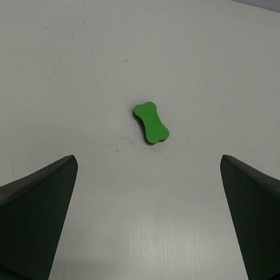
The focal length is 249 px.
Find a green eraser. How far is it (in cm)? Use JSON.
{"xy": [151, 122], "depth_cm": 41.2}
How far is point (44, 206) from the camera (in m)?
0.107
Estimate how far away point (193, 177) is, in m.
0.401
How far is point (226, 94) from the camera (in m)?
0.489
